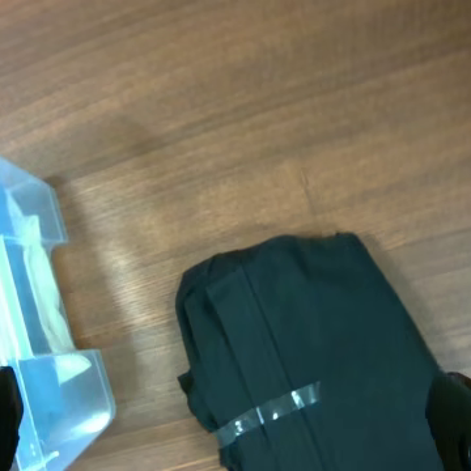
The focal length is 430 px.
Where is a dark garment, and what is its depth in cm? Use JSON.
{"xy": [295, 319], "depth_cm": 31.0}
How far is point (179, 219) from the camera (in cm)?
38.0
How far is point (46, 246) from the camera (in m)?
0.379
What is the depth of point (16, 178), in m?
0.348
